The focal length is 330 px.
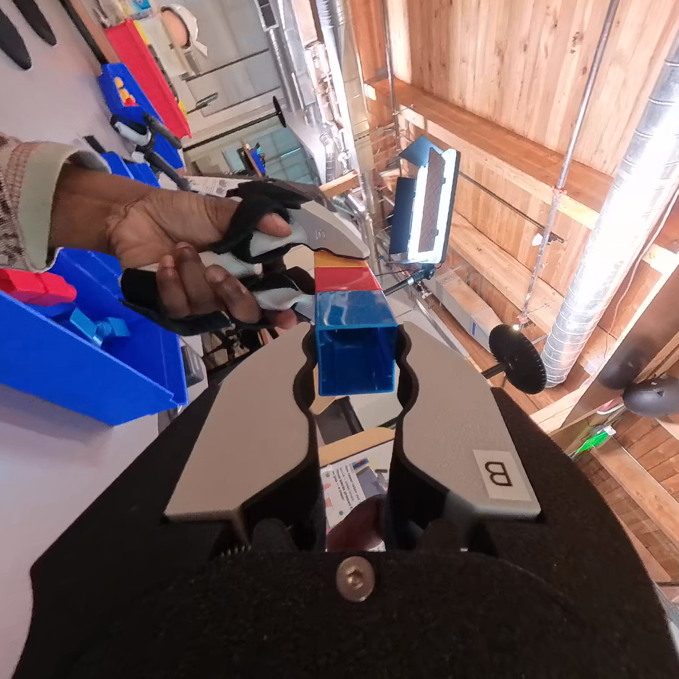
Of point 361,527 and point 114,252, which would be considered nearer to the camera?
point 361,527

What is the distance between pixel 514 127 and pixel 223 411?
388.4 centimetres

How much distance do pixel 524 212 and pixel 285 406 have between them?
13.061 feet

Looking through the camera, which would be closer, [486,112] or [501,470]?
[501,470]

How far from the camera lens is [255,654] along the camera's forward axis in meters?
0.042

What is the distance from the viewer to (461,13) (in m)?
3.073

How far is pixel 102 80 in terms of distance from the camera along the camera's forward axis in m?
1.233

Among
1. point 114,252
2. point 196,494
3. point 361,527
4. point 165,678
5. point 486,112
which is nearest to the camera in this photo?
point 165,678

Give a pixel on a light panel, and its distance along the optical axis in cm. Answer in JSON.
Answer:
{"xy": [426, 205], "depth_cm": 78.9}

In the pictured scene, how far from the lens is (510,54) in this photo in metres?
2.753

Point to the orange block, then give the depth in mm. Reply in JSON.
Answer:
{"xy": [329, 258], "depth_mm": 201}

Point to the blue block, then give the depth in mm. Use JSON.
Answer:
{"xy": [354, 347], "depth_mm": 141}

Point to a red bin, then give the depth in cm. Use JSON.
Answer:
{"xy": [148, 75], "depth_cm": 148.5}

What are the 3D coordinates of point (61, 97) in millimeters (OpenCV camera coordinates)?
(-655, -571, 862)

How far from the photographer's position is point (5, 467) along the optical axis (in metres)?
0.330

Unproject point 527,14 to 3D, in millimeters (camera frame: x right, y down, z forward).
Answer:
(1415, -2410, 2474)

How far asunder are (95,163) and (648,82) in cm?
298.9

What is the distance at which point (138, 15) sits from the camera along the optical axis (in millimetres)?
1927

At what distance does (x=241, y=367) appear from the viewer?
0.102m

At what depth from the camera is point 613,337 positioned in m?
2.807

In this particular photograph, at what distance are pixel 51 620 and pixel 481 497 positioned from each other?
71 millimetres

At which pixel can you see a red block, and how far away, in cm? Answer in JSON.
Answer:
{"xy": [342, 279], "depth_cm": 16.8}
